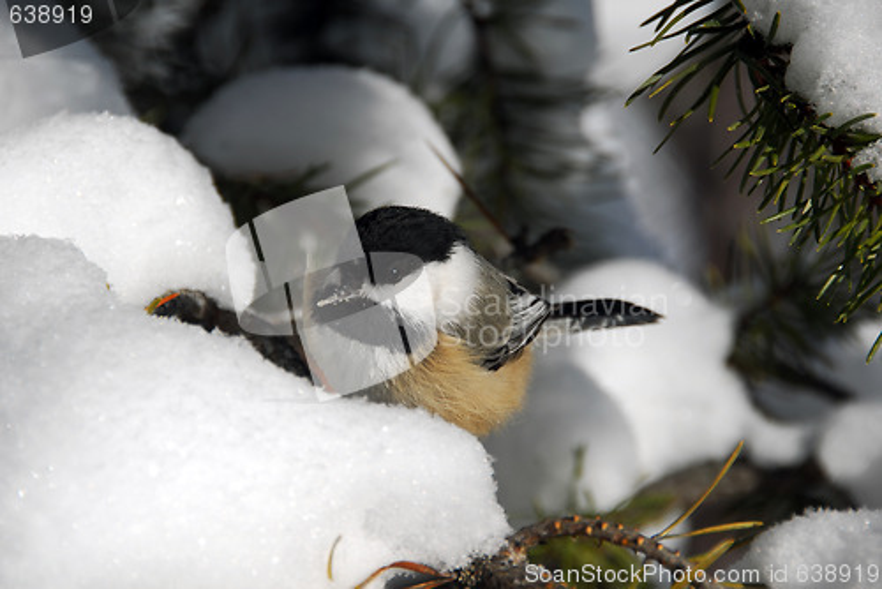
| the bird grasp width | 0.056 m |
